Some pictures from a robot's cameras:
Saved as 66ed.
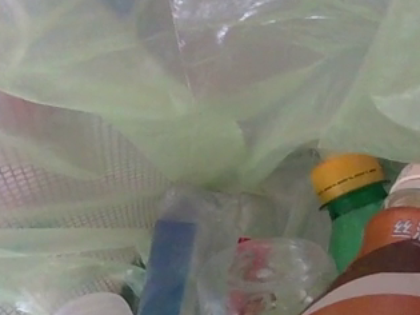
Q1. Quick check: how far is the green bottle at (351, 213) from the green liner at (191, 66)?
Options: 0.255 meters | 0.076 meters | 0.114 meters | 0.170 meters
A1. 0.114 meters

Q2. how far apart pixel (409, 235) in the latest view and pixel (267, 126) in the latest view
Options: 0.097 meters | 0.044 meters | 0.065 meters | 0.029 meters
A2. 0.065 meters

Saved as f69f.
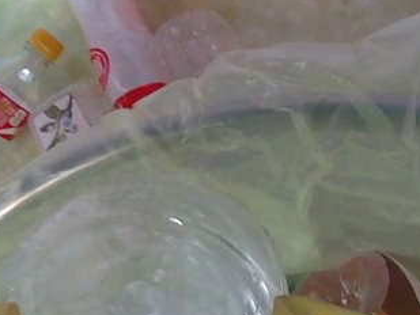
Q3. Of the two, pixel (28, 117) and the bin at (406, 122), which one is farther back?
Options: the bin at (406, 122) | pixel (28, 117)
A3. pixel (28, 117)

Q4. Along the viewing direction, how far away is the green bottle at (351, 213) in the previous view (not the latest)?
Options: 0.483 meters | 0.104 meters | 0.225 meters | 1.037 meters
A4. 0.225 meters

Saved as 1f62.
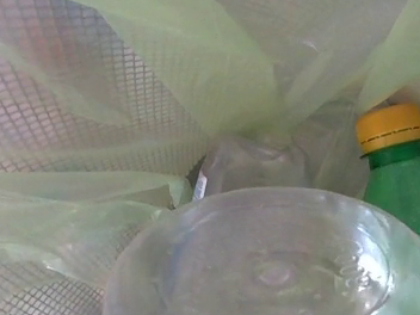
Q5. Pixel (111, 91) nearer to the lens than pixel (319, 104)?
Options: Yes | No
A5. Yes

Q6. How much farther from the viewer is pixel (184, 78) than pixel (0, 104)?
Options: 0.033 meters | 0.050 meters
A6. 0.033 meters

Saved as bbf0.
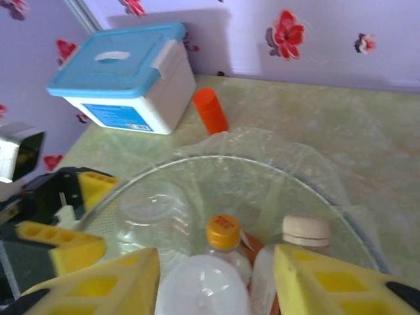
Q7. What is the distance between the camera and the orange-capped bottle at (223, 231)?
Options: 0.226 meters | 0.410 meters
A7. 0.226 meters

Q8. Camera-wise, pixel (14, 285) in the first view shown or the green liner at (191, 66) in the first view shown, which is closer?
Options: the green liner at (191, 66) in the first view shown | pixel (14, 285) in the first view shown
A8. the green liner at (191, 66) in the first view shown

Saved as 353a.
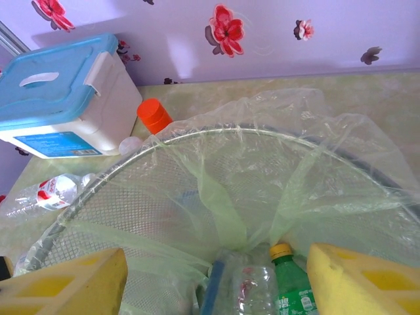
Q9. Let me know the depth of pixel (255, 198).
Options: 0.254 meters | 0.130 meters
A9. 0.254 meters

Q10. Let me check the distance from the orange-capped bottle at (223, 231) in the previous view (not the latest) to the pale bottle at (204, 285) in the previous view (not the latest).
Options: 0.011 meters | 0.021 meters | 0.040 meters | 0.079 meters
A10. 0.079 meters

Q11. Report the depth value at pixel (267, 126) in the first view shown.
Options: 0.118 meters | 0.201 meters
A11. 0.201 meters

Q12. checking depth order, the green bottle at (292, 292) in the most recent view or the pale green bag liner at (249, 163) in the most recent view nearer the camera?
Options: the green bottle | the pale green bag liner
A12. the pale green bag liner

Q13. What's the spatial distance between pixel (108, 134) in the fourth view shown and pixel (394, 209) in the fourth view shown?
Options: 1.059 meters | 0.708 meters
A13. 0.708 meters

